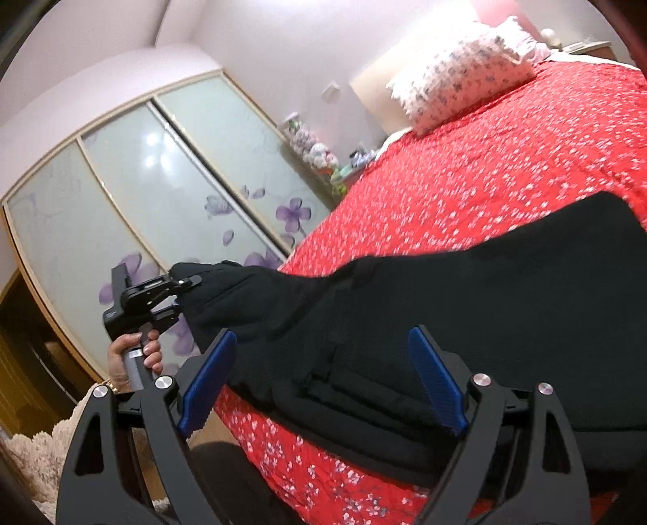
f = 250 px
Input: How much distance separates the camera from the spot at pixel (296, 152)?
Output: about 7.2 feet
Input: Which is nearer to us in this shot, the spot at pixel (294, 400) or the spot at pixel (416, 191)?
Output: the spot at pixel (294, 400)
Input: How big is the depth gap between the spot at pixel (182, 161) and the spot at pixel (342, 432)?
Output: about 4.9 feet
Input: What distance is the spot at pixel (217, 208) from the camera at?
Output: about 5.9 feet
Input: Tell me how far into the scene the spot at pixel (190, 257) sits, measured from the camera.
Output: about 5.3 feet
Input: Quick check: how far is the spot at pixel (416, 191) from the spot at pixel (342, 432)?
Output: about 1.7 feet
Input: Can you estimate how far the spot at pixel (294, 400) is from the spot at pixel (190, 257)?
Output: about 5.5 feet
